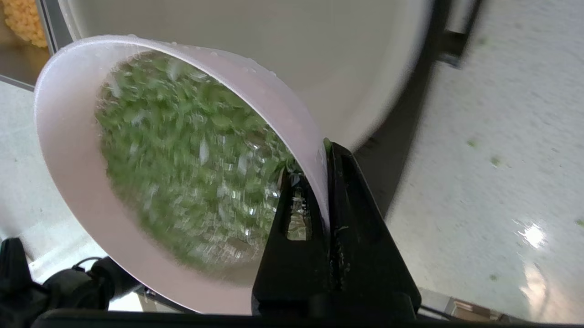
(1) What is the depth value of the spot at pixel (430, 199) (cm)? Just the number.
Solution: 37.8
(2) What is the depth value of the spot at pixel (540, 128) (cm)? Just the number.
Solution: 30.0
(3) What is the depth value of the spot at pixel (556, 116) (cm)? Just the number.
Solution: 29.1
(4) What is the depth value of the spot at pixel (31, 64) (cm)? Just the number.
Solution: 43.9
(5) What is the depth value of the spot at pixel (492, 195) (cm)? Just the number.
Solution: 34.7
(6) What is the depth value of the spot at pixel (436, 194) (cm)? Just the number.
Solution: 37.2
